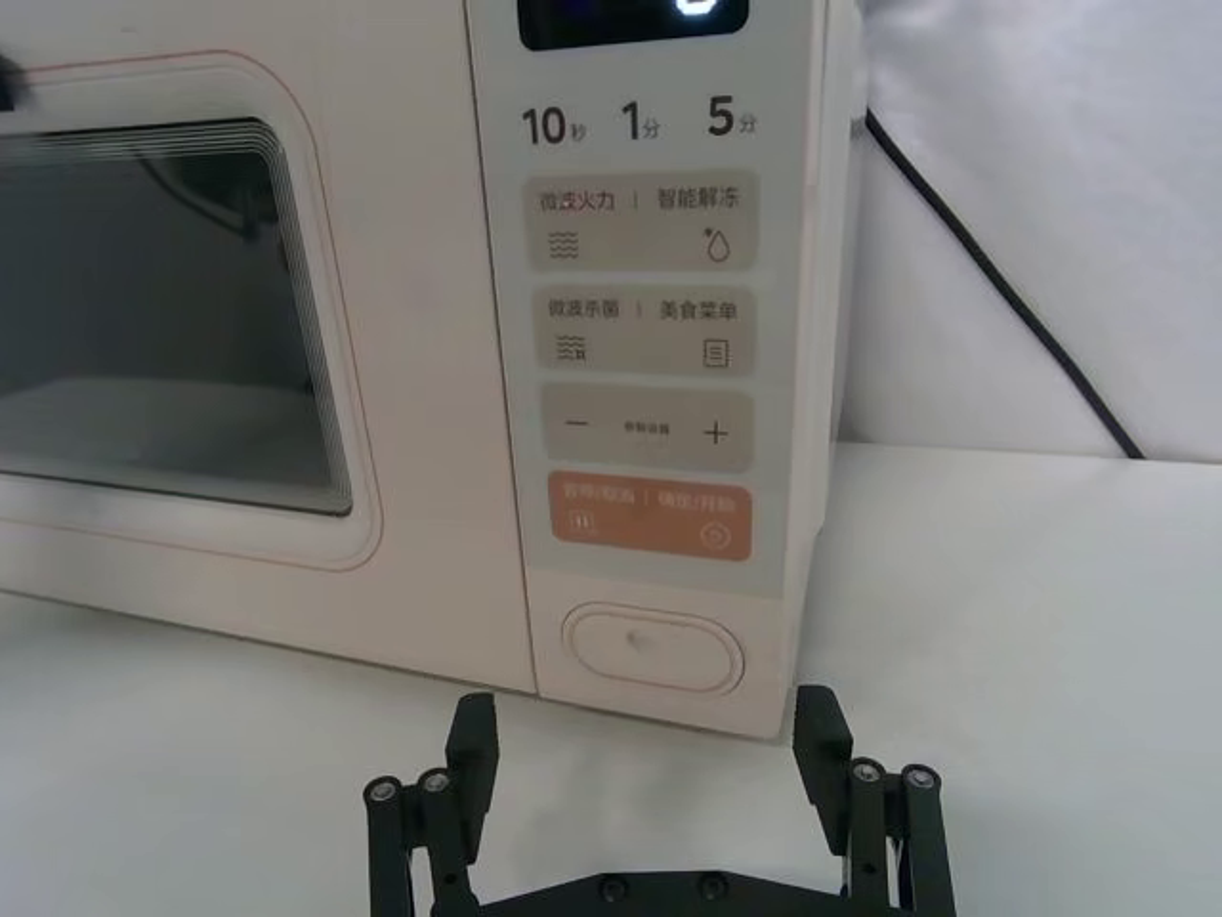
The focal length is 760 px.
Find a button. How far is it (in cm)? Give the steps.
Location: (655, 648)
Endpoints: (564, 635), (743, 663)
Span in pixels = √((743 - 564)² + (663 - 635)²) = 181 px
Real span ≈ 5.6 cm
Depth = focal length · real span / span in pixels = 760 · 5.6 / 181 = 23.5 cm
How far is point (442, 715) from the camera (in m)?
0.262
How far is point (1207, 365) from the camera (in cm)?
38.5
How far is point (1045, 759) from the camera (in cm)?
23.1
